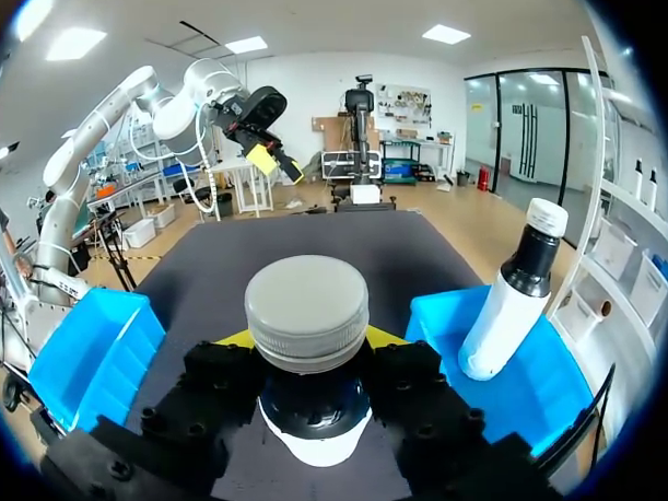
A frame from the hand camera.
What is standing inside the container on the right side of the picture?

It is a black and white bottle with a white cap.

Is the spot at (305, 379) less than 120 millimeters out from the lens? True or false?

true

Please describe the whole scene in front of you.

I am in a bright lab or workshop, with my gripper around a capped bottle above a dark tabletop. Blue bins sit on either side, and the one on the right has another bottle in it. A white robot arm reaches in from the left, with workbenches, shelves and glass doors around the room.

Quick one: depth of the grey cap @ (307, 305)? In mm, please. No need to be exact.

73 millimeters

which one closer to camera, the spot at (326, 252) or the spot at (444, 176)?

the spot at (326, 252)

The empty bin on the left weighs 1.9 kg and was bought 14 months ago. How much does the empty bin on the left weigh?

The empty bin on the left weighs 1.9 kg.

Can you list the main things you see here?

I see two capped bottles, two blue bins, a dark tabletop, a white robot arm, white shelves, a pegboard with tools and glass doors.

